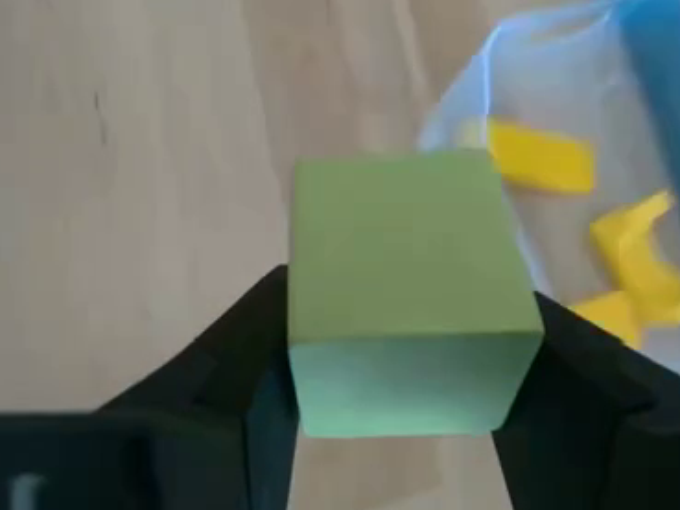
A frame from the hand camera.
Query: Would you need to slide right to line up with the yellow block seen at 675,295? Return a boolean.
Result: true
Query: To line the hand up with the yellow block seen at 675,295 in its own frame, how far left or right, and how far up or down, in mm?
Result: right: 164 mm / down: 88 mm
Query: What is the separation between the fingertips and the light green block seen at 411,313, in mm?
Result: 36 mm
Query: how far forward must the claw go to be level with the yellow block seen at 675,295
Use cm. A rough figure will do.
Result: 17 cm
